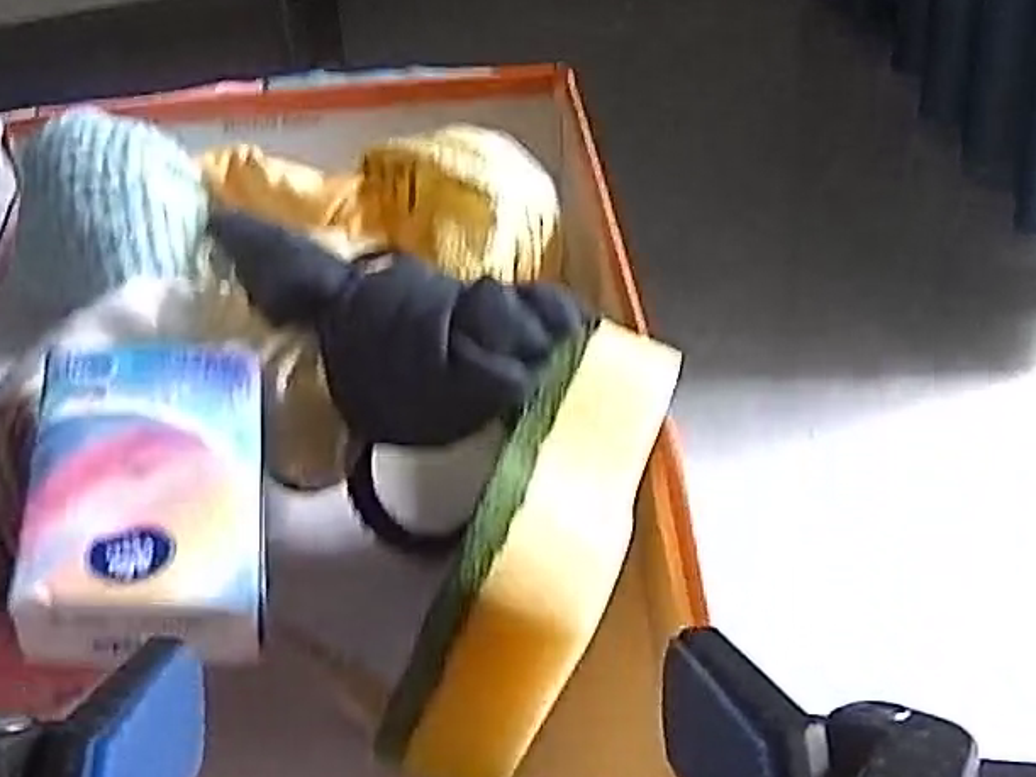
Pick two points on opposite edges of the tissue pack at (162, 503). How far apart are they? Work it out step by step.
Real size ≈ 5.3 cm
Opposite edges: (21, 503), (265, 503)
Size in pixels = 265 - 21 = 244 px
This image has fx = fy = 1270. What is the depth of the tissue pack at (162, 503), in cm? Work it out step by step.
Depth = focal length × real size / size in pixels = 1270 × 5.3 / 244 = 27.6 cm
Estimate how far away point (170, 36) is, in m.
1.65
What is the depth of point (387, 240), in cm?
39.6
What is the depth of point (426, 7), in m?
1.67
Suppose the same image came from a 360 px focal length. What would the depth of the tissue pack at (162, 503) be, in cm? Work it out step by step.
Depth = focal length × real size / size in pixels = 360 × 5.3 / 244 = 7.8 cm
